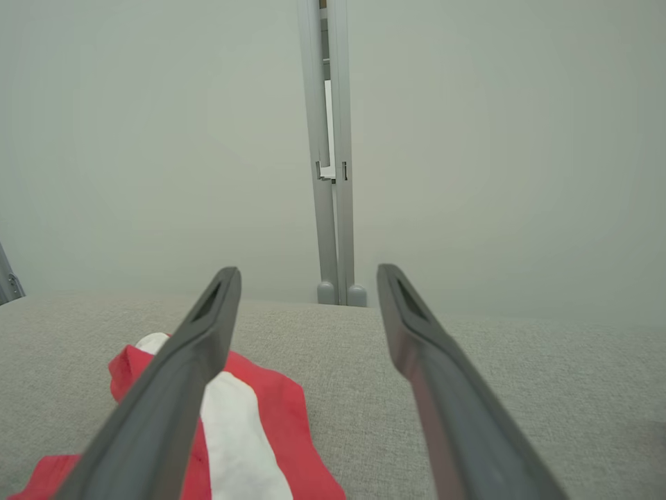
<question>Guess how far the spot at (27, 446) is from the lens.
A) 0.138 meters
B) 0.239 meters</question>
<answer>B</answer>
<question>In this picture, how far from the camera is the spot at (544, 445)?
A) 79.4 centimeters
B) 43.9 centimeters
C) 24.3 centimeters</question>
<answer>C</answer>
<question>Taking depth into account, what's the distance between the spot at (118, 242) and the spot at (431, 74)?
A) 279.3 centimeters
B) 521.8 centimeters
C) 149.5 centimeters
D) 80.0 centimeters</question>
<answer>D</answer>
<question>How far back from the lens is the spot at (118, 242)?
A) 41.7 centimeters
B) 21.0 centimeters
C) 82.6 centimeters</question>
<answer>C</answer>
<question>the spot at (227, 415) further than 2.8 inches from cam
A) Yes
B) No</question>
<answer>A</answer>
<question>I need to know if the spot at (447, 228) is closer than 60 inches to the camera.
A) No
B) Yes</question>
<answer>B</answer>
